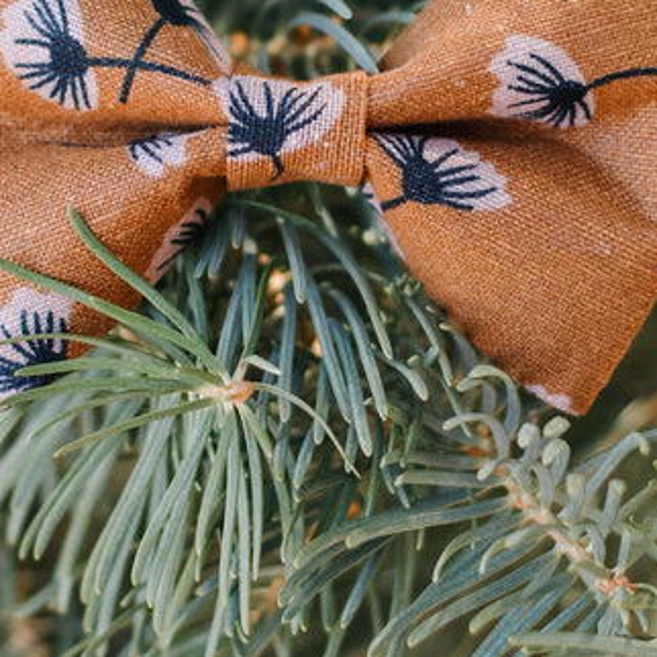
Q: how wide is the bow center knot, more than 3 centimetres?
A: no
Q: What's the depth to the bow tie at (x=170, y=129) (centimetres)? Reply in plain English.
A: Seen from the camera, the bow tie at (x=170, y=129) lies at a depth of 22.2 centimetres.
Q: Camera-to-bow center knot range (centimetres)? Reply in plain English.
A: Seen from the camera, the bow center knot lies at a depth of 21.2 centimetres.
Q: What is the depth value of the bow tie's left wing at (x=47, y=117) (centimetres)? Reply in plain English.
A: The camera sees the bow tie's left wing at (x=47, y=117) at a depth of 22.1 centimetres.
